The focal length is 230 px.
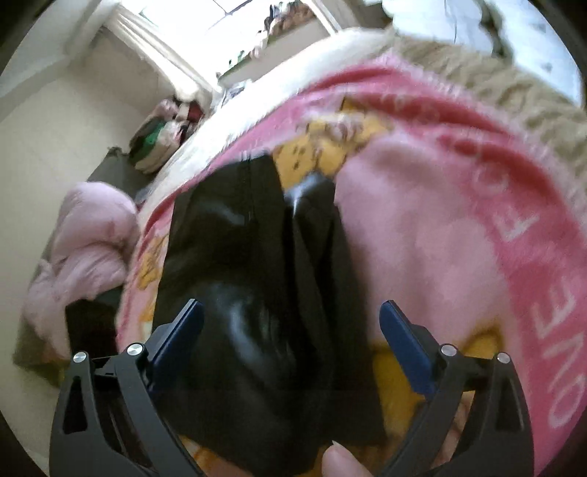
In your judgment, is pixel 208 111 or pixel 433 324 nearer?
pixel 433 324

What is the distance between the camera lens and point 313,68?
639mm

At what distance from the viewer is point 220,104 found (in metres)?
2.047

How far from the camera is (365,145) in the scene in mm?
256

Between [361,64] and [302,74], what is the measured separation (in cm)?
40.0

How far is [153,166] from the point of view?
178.9 centimetres

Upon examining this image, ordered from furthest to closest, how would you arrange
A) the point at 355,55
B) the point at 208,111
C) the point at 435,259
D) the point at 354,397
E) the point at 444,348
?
the point at 208,111 > the point at 355,55 > the point at 435,259 > the point at 354,397 > the point at 444,348

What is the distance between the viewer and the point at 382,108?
0.265 metres

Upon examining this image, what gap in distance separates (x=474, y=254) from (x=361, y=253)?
0.328ft

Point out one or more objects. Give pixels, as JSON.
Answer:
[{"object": "pink puffy coat", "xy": [84, 249]}]

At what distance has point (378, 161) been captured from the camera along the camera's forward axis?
230mm

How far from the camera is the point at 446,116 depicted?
18.2 cm

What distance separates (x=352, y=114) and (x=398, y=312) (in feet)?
1.075

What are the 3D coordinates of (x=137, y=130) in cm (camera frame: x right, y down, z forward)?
(-148.5, -106.8, 161.2)

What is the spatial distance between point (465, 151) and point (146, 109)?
3265mm

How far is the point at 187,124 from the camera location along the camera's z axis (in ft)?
5.941

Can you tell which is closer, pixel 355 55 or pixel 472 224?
pixel 472 224

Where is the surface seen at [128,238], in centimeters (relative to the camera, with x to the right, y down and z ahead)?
(-79.0, -1.3, 88.6)
